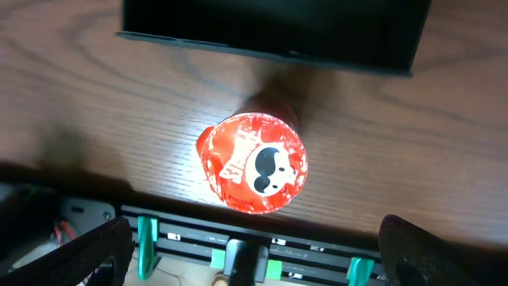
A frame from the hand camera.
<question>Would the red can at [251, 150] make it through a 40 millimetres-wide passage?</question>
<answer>No.</answer>
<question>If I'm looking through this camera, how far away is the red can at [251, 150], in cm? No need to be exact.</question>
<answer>About 17 centimetres from the camera.</answer>
